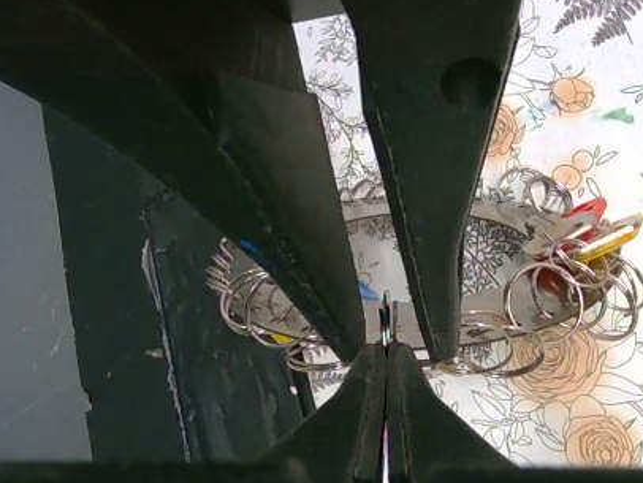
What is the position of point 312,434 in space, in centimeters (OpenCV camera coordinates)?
(-0.1, 2.8, 8.8)

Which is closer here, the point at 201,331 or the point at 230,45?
the point at 230,45

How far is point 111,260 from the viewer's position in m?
0.350

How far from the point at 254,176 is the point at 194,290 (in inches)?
9.47

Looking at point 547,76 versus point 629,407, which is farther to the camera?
point 547,76

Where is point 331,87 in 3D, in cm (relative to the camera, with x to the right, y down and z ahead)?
(0.6, -7.7, 32.2)

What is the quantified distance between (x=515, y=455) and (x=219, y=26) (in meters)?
0.216

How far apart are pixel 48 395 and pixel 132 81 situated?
313 millimetres

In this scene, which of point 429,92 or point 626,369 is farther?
point 626,369

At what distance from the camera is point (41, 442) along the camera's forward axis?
341 millimetres

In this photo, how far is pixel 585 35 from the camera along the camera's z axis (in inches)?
10.83

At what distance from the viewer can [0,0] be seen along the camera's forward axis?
65 mm

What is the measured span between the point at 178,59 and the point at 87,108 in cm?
1.4

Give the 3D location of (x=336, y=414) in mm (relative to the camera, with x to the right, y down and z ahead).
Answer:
(2, 27, 96)

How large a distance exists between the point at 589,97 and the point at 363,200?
4.44 inches

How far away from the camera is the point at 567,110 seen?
0.886 ft

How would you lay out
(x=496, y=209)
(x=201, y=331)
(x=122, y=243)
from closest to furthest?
(x=496, y=209) < (x=201, y=331) < (x=122, y=243)

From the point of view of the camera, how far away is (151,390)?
1.052ft

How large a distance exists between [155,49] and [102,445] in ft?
0.965

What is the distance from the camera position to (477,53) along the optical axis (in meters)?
0.076

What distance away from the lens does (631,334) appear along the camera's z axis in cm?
23.7

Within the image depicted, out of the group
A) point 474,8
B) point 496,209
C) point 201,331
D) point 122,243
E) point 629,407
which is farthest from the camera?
point 122,243

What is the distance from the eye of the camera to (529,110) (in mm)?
277
